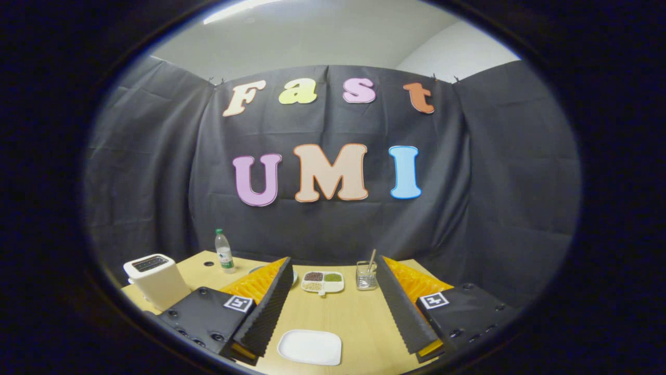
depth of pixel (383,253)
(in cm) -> 76.4 centimeters
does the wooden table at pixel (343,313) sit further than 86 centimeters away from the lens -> nope
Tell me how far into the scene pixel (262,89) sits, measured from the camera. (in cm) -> 75.3 centimeters
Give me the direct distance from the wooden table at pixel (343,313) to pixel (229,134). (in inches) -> 42.3 inches
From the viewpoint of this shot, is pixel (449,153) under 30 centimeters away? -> nope
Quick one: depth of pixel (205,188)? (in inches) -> 30.6 inches
